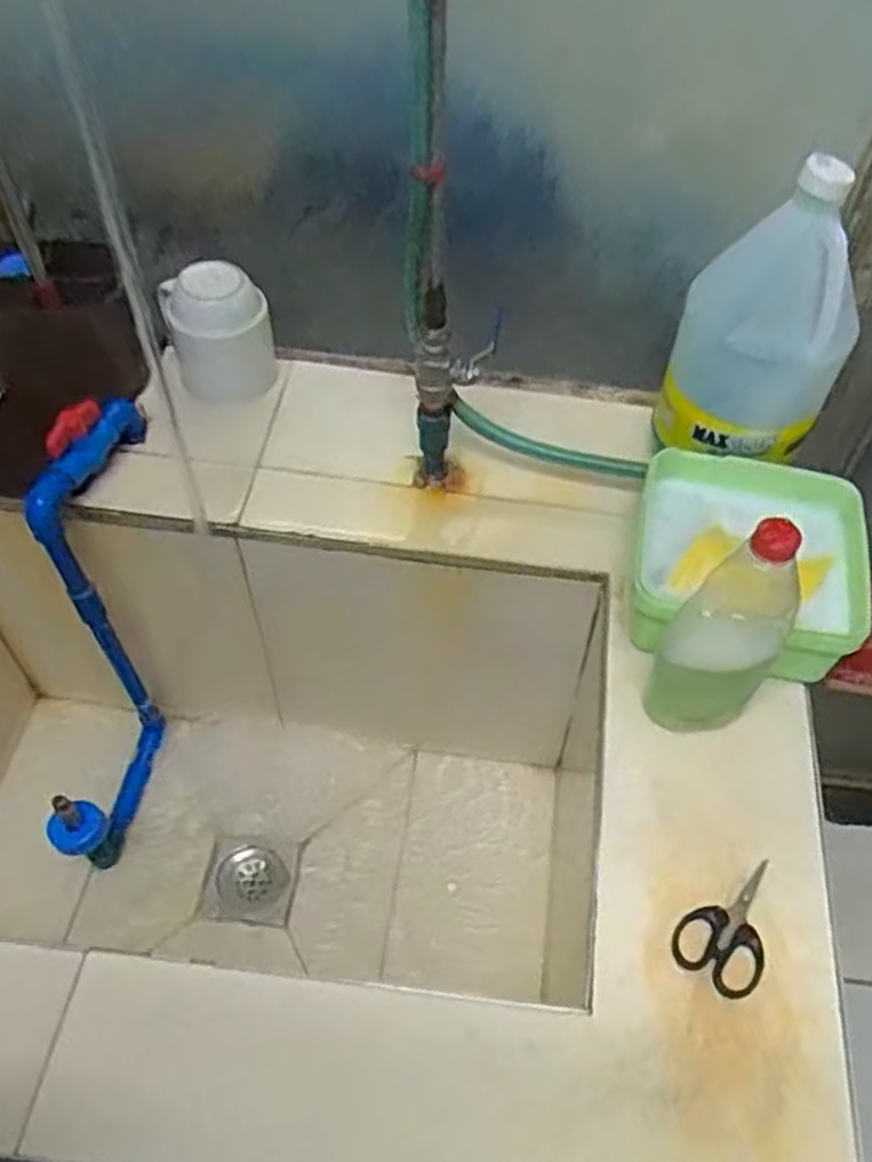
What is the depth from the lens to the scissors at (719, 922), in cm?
62.4
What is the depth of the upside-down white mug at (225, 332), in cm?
90.0
